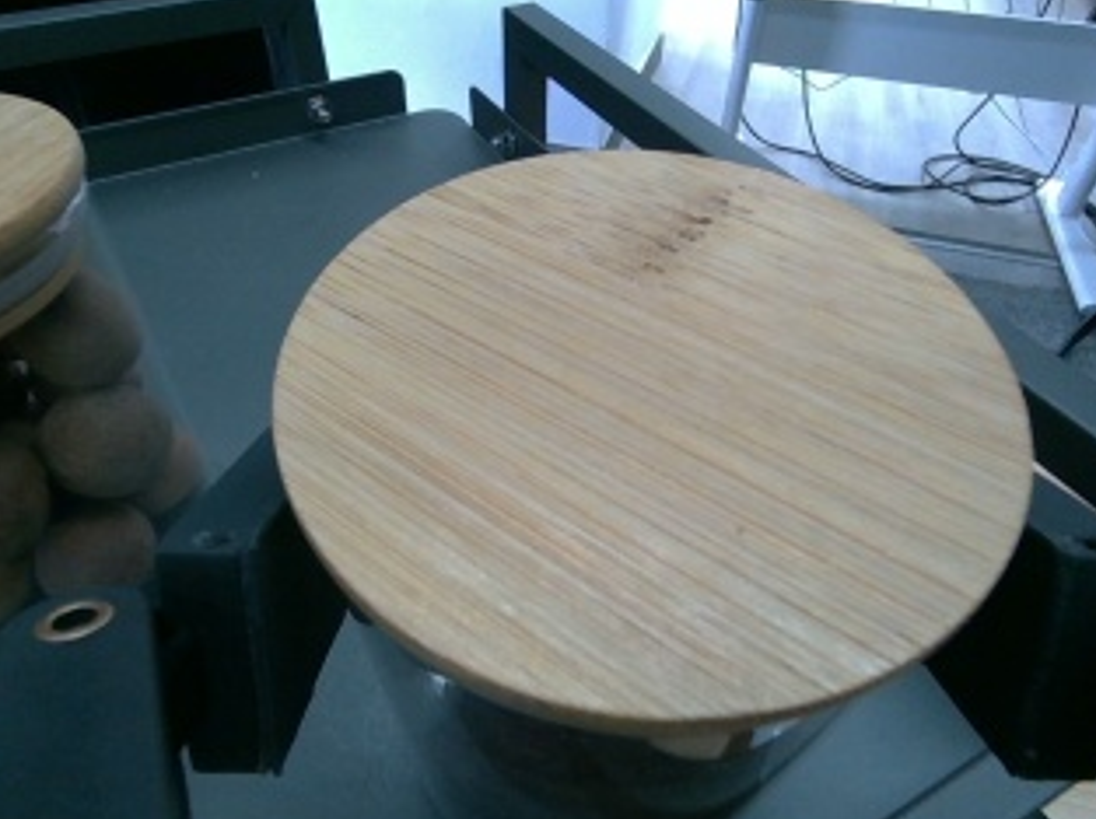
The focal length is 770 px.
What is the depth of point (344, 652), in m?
0.141
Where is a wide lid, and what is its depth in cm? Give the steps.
Location: (649, 425)
Edges: (278, 444), (1031, 444)
Span in pixels = 1031 - 278 = 753 px
True span ≈ 5.4 cm
Distance = focal length * true span / span in pixels = 770 * 5.4 / 753 = 5.5 cm
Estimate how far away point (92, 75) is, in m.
1.274
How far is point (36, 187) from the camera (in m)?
0.101
